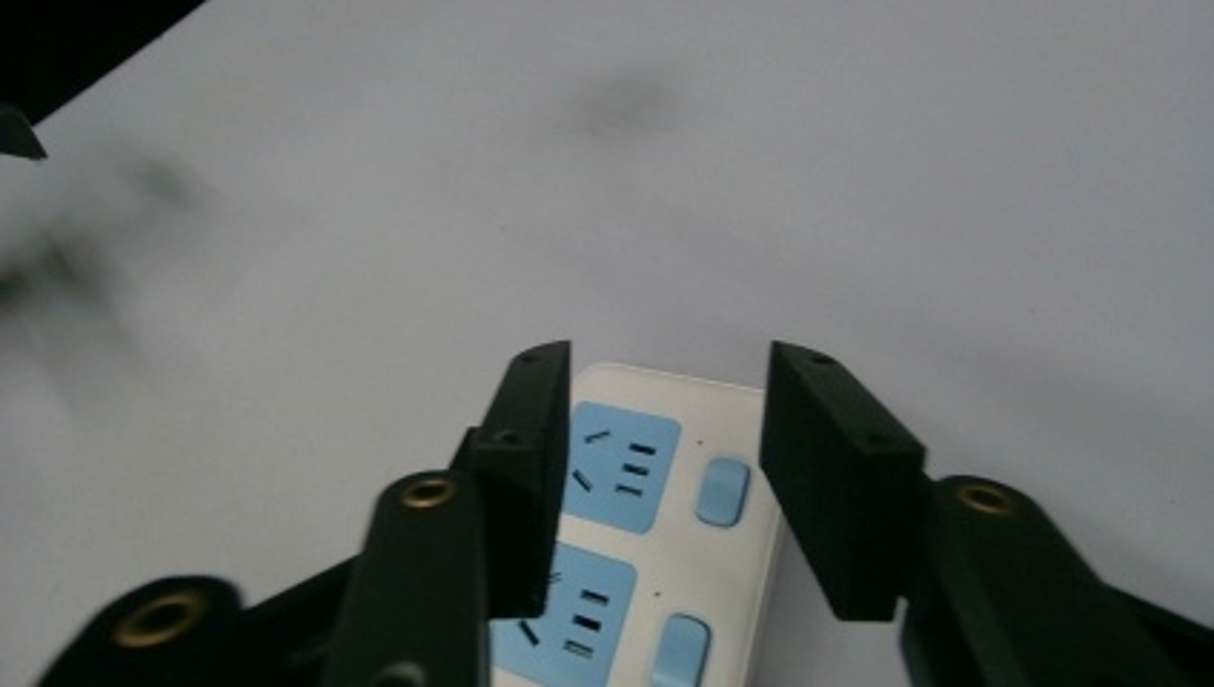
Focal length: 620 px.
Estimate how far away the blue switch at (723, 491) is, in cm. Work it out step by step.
True size ≈ 1.8 cm
Edge pixels: (715, 525), (731, 458)
Size in the image = √((731 − 715)² + (525 − 458)²) = 69 px
Distance from the camera = focal length × true size ÷ size in the image = 620 × 1.8 ÷ 69 = 16.2 cm
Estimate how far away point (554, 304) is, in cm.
24.8
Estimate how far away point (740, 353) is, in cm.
21.6
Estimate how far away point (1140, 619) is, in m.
0.060
